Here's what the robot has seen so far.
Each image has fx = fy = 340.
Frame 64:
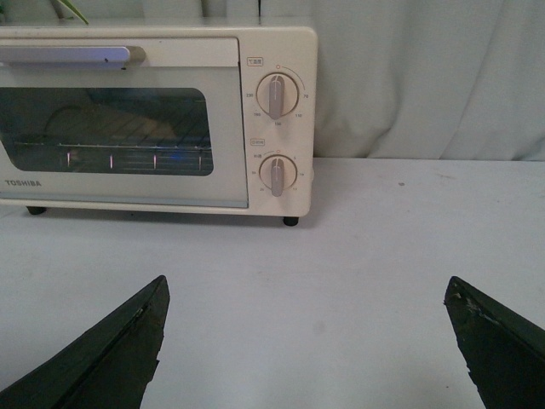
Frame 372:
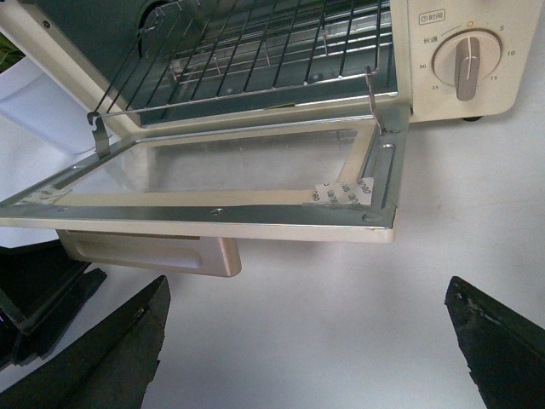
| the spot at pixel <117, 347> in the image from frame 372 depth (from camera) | 7.2 cm |
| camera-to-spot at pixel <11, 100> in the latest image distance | 36.7 cm |
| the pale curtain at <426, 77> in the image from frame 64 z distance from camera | 46.3 cm |
